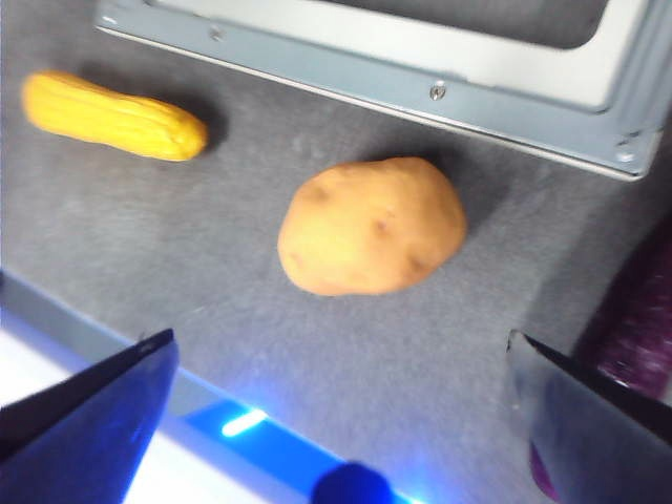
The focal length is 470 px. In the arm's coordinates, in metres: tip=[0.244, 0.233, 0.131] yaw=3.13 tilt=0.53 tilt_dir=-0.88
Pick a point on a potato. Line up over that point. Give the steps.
Potato: at (374, 227)
Going straight down, the gripper lands at: (425, 306)
Offset right in the image ≈ -0.010 m
Offset up in the image ≈ 0.038 m
Image right, in the arm's axes = (cos(yaw), sin(yaw)) = (cos(3.13), sin(3.13)) = (-1.000, 0.012)
Image up, in the arm's axes = (-sin(yaw), cos(yaw)) = (-0.012, -1.000)
Move = offset right × image right + offset up × image up = -0.010 × (-1.000, 0.012) + 0.038 × (-0.012, -1.000) = (0.010, -0.038) m
New position = tip + move = (0.244, 0.233) + (0.010, -0.038) = (0.254, 0.195) m
Distance to move = √(0.010² + (-0.038)²) = 0.039 m
Already lined up (within 0.02 m)? 0.039 ≥ 0.02, so no
